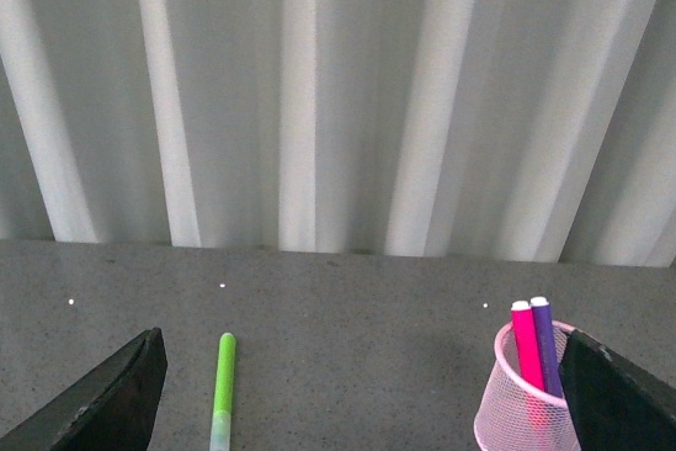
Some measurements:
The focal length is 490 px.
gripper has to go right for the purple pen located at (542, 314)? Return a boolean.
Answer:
True
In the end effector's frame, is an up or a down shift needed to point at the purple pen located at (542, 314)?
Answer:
Down.
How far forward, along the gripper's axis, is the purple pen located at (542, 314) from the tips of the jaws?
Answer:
21.7 cm.
